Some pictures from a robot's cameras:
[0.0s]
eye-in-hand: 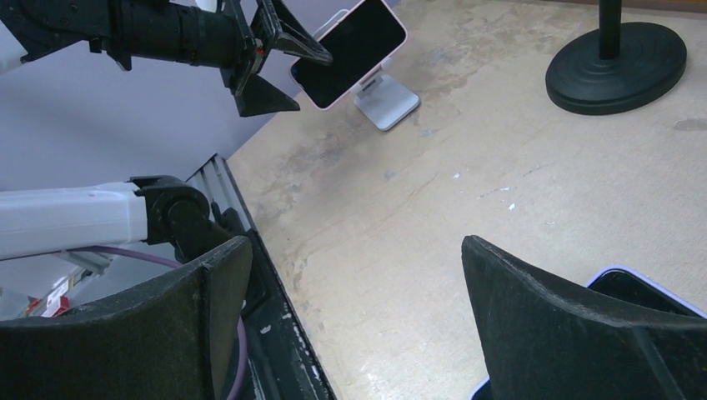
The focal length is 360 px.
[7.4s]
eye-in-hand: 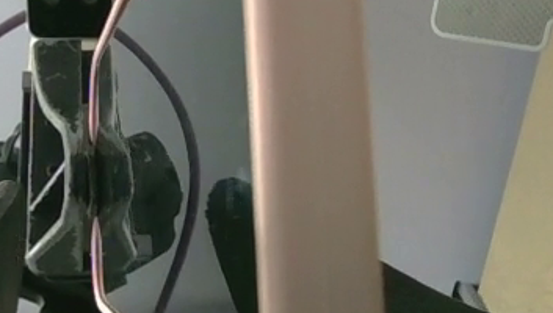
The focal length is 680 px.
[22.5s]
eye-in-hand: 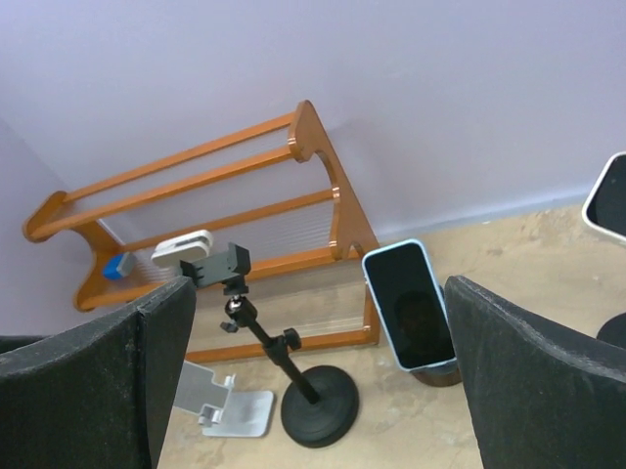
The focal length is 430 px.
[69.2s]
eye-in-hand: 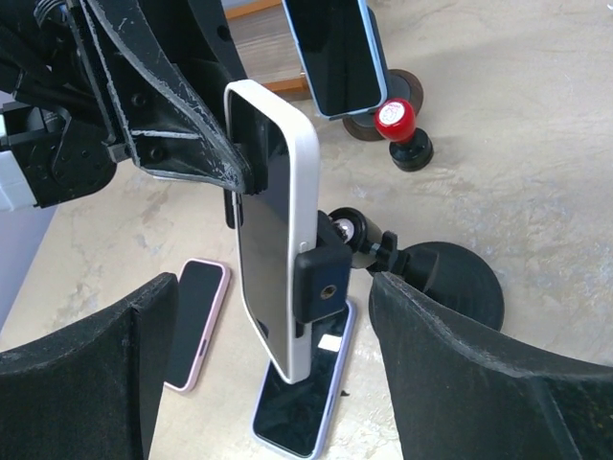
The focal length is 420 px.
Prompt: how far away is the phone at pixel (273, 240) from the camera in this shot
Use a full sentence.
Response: From the viewpoint of this photo, the phone at pixel (273, 240) is 181 mm away.

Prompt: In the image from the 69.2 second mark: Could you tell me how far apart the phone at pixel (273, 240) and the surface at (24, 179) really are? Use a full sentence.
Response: Measured in 3D, the distance from the phone at pixel (273, 240) to the surface at (24, 179) is 210 mm.

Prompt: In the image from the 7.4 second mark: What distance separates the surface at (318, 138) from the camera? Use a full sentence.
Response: Relative to the camera, the surface at (318, 138) sits at a depth of 66 mm.

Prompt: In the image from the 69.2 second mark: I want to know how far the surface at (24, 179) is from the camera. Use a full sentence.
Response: The surface at (24, 179) appears at a camera distance of 277 mm.

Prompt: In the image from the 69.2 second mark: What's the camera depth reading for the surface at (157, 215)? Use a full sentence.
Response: The surface at (157, 215) sits 606 mm from the camera.

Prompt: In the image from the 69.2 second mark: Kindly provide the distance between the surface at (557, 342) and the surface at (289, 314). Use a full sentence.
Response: The surface at (289, 314) lies at a distance from the surface at (557, 342) of about 244 mm.

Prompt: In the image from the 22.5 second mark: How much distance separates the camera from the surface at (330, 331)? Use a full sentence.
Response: The depth at the surface at (330, 331) is 657 mm.

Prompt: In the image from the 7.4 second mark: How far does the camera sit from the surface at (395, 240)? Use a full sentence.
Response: The surface at (395, 240) appears at a camera distance of 677 mm.

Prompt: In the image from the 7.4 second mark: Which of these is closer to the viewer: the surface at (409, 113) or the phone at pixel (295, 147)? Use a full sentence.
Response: Between the surface at (409, 113) and the phone at pixel (295, 147), the one that comes first in depth is the phone at pixel (295, 147).

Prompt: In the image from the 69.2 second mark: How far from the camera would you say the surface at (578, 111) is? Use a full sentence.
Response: The distance between the lens and the surface at (578, 111) is 381 mm.

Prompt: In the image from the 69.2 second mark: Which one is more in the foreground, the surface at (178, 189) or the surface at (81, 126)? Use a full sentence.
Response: Comparing the surface at (178, 189) and the surface at (81, 126), the smaller distance from the camera belongs to the surface at (81, 126).

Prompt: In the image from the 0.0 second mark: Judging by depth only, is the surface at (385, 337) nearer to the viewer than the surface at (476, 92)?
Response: Yep.

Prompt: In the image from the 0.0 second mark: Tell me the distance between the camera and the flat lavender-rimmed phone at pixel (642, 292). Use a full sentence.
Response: Looking through the camera, the flat lavender-rimmed phone at pixel (642, 292) is about 236 mm away.

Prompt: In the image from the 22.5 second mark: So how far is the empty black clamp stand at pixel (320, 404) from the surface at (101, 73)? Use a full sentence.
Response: The segment joining the empty black clamp stand at pixel (320, 404) and the surface at (101, 73) has a length of 566 mm.

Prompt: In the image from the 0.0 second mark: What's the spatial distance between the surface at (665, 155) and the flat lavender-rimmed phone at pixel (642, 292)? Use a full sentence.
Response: From the surface at (665, 155) to the flat lavender-rimmed phone at pixel (642, 292) it is 123 mm.

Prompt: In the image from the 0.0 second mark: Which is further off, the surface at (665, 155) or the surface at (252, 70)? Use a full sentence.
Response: Measured from the camera, the farther of the surface at (665, 155) and the surface at (252, 70) is the surface at (252, 70).

